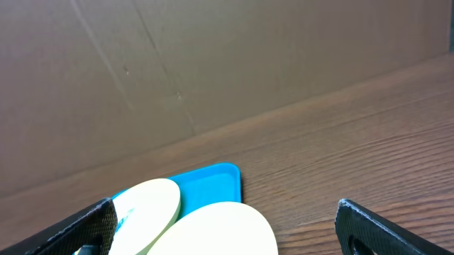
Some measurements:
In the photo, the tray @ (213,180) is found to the left of the gripper.
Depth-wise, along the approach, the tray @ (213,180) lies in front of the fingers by 271 millimeters.
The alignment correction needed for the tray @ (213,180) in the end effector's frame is 24 millimeters left and 195 millimeters down.
